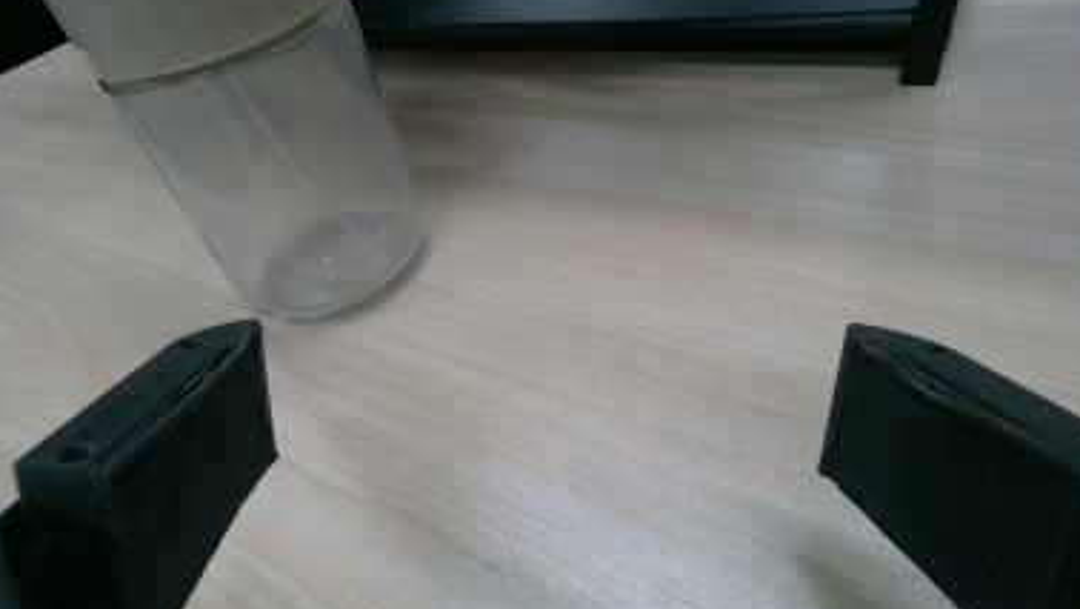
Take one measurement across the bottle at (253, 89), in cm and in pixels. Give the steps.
True size ≈ 6.0 cm
Opposite edges: (151, 157), (356, 22)
Size in pixels = √((356 − 151)² + (157 − 22)²) = 245 px
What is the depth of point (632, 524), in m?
0.123
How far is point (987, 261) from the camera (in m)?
0.149
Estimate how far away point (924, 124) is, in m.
0.191
